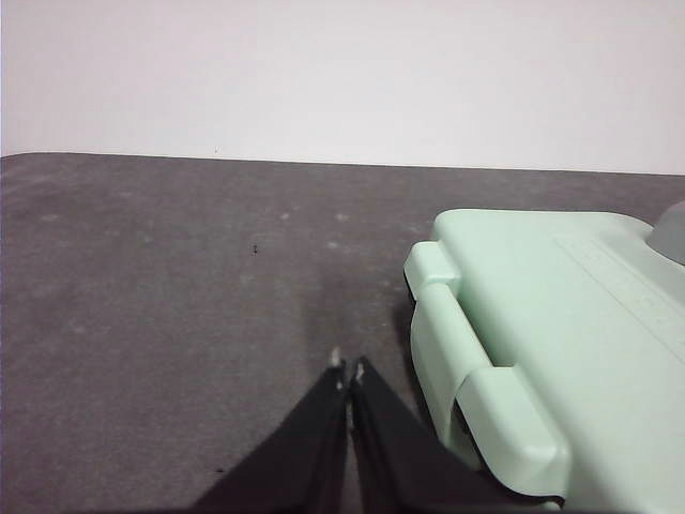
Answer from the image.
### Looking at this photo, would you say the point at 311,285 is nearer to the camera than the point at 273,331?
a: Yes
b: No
b

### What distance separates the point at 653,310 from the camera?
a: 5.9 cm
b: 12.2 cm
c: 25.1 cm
c

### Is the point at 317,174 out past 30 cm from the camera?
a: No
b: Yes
b

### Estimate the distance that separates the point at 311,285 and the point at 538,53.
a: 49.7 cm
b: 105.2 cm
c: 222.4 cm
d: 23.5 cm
a

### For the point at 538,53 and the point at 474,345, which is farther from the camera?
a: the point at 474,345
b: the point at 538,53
b

